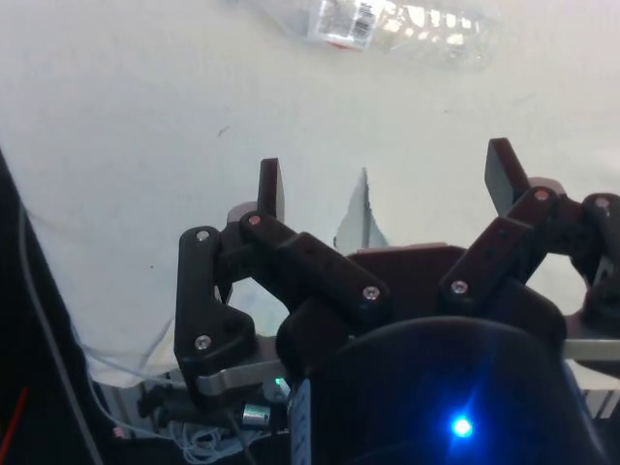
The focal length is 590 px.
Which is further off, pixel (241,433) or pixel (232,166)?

pixel (241,433)

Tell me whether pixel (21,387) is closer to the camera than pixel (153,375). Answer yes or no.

No.

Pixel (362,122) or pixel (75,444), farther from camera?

pixel (75,444)

